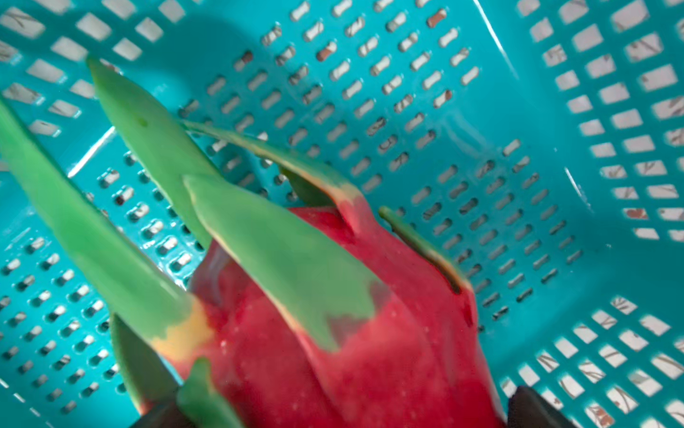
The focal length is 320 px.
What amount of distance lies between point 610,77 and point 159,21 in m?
0.17

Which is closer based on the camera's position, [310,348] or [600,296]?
[310,348]

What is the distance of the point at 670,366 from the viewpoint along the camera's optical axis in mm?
125

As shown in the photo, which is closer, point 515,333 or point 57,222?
point 57,222

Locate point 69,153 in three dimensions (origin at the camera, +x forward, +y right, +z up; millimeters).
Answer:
(146, -120, 24)

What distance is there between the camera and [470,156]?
15.3 cm

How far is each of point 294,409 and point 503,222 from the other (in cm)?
13.2

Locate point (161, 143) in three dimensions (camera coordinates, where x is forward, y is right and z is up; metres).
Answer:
(0.097, -0.053, 0.019)

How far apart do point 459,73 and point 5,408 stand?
0.27m

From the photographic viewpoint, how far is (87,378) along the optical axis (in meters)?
0.17

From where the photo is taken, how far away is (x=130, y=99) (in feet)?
0.33

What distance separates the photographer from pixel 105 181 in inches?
6.07

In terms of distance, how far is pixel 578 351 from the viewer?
0.508 ft

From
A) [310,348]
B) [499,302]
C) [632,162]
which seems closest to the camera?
[310,348]

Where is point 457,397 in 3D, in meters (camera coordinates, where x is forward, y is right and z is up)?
(0.078, 0.030, -0.044)

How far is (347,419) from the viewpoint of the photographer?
0.07 m

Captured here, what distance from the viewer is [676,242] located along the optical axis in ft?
0.44

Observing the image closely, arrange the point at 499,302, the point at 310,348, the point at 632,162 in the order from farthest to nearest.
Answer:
the point at 499,302 > the point at 632,162 > the point at 310,348

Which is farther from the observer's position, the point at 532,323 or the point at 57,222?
the point at 532,323

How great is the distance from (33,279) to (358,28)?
190 millimetres

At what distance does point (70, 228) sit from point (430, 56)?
0.14 meters

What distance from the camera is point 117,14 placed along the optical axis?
120 millimetres

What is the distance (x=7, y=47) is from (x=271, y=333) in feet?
0.40
